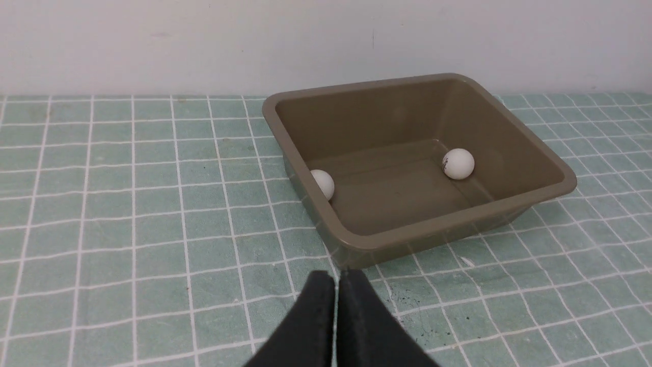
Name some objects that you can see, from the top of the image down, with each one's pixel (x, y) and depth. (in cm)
- brown plastic bin: [363, 160]; 60.6 cm
- white ball: [457, 163]; 59.4 cm
- white ball: [325, 182]; 52.0 cm

